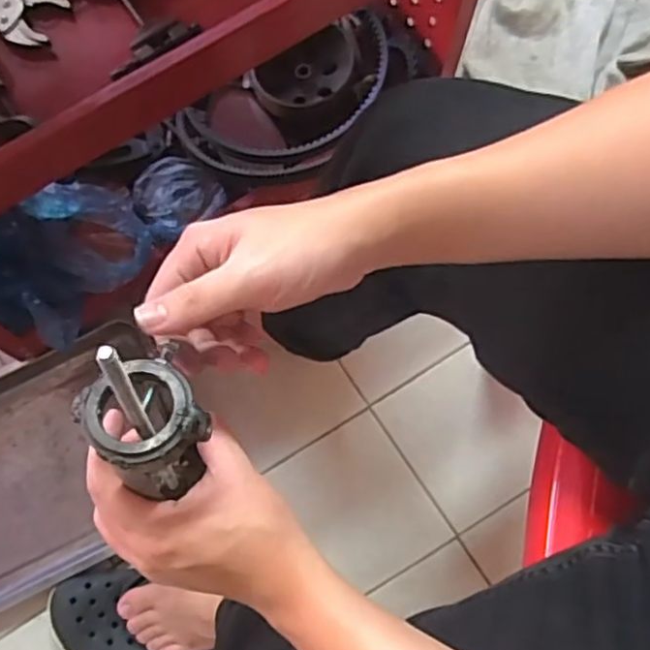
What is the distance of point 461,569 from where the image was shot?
83.4cm

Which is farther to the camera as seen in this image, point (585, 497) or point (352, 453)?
point (352, 453)

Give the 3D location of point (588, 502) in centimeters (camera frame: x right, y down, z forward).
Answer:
(18.7, 13.0, 50.1)

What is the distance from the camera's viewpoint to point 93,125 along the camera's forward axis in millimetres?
575

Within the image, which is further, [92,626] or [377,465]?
[377,465]

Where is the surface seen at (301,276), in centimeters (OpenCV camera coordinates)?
(-1.3, -2.1, 31.5)

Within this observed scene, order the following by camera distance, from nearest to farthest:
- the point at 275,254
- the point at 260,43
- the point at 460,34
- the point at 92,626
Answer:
the point at 275,254, the point at 260,43, the point at 92,626, the point at 460,34

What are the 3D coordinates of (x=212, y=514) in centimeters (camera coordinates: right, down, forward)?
(-5.8, 9.6, 32.8)

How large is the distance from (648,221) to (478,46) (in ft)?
2.432

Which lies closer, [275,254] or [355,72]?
[275,254]

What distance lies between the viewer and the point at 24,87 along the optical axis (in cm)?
62.9

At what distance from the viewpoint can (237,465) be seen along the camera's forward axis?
34.9 centimetres

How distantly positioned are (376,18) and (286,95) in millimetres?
150

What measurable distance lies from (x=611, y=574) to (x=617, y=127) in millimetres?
246

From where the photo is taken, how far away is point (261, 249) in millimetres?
312

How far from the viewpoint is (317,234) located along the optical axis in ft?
1.041

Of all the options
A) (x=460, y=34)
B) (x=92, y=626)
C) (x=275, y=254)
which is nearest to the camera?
(x=275, y=254)

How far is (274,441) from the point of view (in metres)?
0.882

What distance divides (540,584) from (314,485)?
0.488 meters

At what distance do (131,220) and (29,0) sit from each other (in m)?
0.255

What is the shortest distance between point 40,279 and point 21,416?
21.3 cm

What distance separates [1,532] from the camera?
2.692ft

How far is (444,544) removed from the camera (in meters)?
0.848
